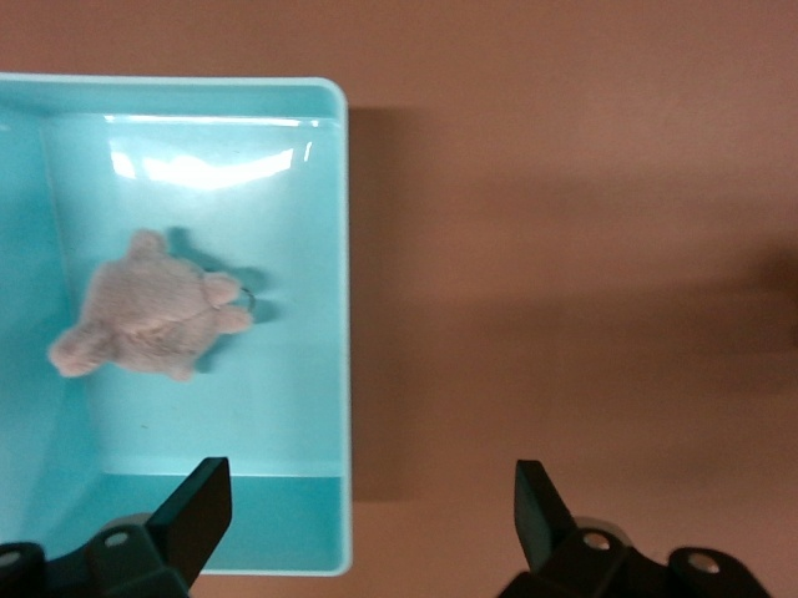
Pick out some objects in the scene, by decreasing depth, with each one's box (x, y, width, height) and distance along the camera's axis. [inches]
- light blue plastic bin: [0, 74, 352, 500]; 14.1 in
- gray plush toy: [49, 230, 203, 150]; 12.3 in

